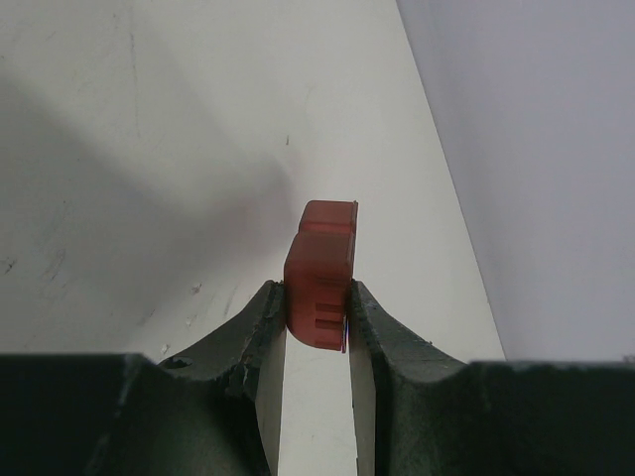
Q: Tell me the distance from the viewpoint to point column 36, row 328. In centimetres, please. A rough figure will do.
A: roughly 11 centimetres
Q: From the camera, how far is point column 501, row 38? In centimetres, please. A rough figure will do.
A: roughly 28 centimetres
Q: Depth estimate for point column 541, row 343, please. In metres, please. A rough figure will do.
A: roughly 0.69 metres
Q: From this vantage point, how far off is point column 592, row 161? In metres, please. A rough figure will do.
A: roughly 0.33 metres
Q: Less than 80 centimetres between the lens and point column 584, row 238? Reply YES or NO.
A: YES
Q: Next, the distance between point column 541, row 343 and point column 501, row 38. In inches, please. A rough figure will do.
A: roughly 23 inches
